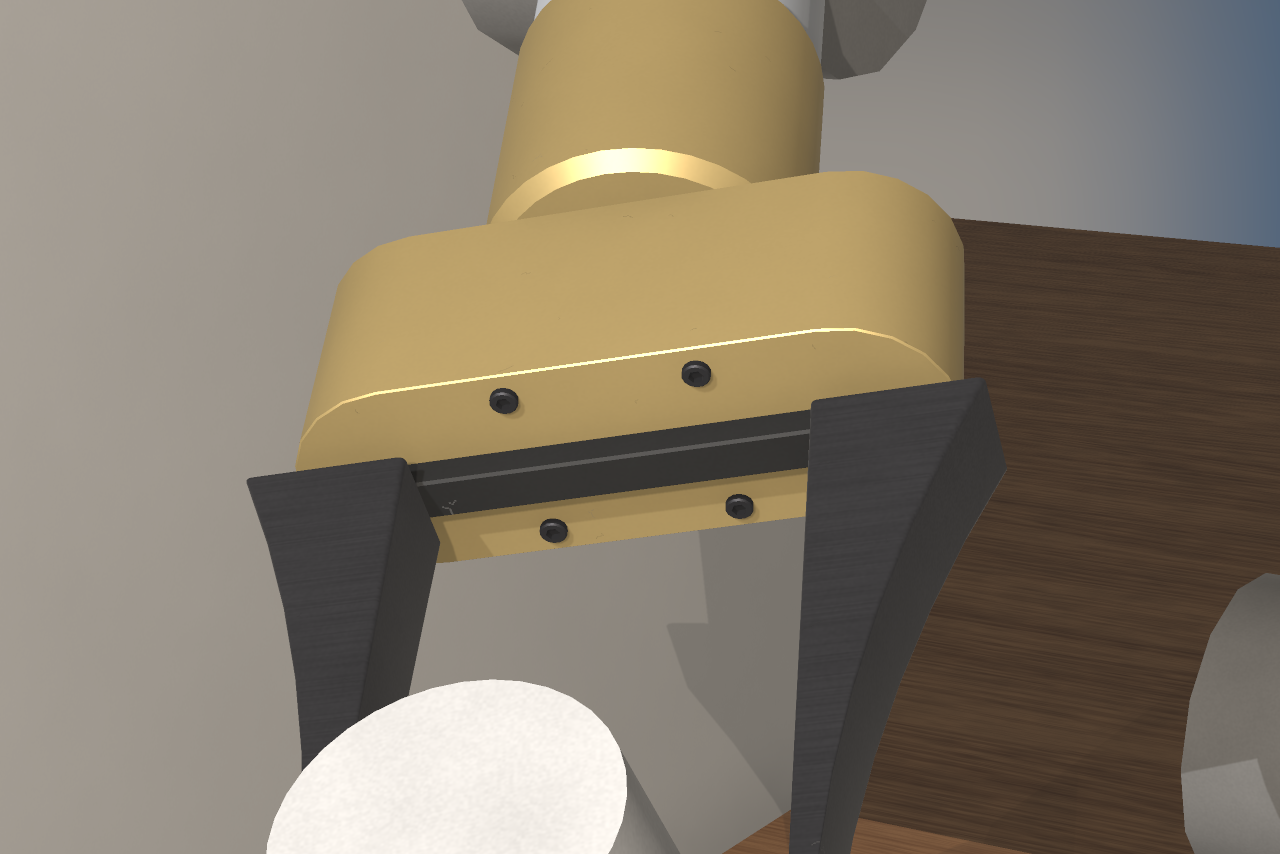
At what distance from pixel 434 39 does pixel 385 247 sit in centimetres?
33.7

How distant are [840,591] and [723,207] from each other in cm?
9.1

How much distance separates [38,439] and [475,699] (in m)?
0.366

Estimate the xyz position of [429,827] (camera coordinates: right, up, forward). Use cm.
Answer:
(-2.8, -5.3, 40.2)

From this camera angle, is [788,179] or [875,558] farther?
[788,179]

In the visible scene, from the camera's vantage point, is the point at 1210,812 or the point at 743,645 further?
the point at 743,645

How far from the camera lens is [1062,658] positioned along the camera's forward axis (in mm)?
3288

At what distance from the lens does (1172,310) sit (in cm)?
505.4

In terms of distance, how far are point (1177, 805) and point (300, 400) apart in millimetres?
2132

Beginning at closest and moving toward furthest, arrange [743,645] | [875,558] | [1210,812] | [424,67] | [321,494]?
[875,558], [321,494], [1210,812], [424,67], [743,645]

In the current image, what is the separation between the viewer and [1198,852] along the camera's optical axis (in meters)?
0.738

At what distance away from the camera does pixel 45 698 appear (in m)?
0.772

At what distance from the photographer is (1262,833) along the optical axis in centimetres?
72.0

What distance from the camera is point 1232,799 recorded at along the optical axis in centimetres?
72.1

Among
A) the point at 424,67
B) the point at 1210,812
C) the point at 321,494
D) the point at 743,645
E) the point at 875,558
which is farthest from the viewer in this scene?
the point at 743,645

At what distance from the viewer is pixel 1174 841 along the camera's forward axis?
9.093ft

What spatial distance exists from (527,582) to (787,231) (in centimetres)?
44.3

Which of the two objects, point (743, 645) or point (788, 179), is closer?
point (788, 179)

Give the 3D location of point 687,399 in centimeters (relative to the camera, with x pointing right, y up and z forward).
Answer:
(0.8, 0.5, 51.6)

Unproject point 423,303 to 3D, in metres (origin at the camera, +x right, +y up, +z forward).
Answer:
(-0.038, 0.022, 0.537)

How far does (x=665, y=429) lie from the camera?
0.521 meters

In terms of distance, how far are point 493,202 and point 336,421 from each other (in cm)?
5.8

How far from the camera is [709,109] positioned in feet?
1.807
